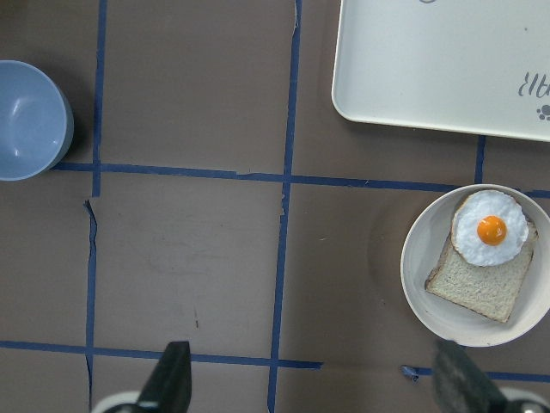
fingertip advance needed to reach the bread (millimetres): 323
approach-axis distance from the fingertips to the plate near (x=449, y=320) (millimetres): 331
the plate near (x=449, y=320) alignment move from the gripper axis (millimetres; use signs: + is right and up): 206, -121
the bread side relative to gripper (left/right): right
